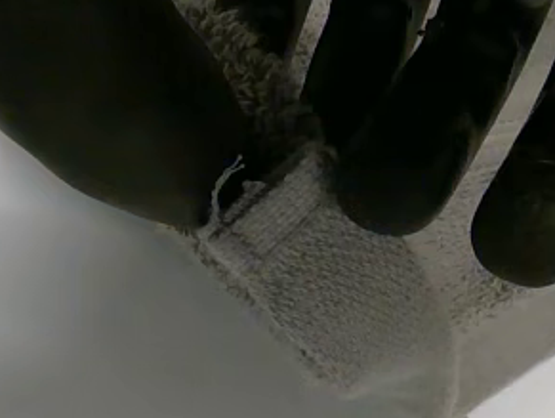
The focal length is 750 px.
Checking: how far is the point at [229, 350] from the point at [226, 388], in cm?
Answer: 1 cm
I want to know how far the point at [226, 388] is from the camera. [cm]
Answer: 18 cm
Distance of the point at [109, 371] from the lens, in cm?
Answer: 16 cm
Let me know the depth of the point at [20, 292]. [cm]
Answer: 16 cm
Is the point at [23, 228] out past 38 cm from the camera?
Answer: No
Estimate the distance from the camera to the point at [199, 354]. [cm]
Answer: 18 cm
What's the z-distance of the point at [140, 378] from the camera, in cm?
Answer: 17 cm
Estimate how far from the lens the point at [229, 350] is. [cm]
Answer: 19 cm
